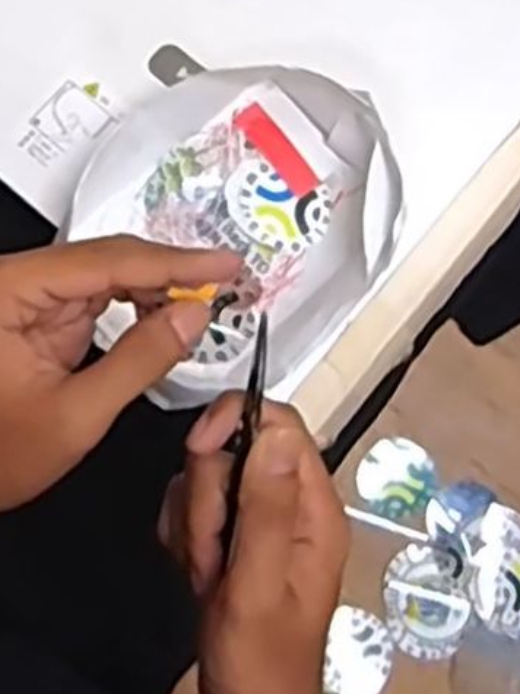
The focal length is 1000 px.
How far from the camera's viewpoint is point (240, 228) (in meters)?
0.575

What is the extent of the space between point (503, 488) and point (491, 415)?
0.173 feet

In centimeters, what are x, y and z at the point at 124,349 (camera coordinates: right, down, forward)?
(-4.8, 0.0, 36.1)

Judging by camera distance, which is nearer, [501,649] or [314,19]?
[314,19]

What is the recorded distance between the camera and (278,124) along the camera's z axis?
0.591 m

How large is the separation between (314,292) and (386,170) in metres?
0.082

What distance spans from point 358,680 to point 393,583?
0.069 meters

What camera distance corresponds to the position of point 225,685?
0.393 meters

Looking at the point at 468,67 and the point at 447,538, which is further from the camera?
the point at 447,538

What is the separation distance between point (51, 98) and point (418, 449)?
0.371 metres

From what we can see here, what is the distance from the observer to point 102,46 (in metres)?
0.593

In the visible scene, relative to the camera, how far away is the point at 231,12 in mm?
609

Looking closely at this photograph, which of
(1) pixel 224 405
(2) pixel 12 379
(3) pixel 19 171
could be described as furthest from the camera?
(3) pixel 19 171

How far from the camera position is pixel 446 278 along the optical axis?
607 mm

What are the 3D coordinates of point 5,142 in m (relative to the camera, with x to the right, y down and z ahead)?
(-0.153, -0.122, 0.582)

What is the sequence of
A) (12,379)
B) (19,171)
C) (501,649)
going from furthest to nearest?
(501,649)
(19,171)
(12,379)

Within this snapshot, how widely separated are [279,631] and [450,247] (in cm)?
28.8

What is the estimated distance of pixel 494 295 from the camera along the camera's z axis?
29.44 inches

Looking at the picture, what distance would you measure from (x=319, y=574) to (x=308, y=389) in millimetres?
201

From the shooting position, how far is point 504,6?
2.016 ft

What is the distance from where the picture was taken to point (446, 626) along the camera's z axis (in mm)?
746

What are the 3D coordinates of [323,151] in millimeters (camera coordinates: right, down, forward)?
(38, -118, 593)

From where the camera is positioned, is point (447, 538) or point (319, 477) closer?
point (319, 477)
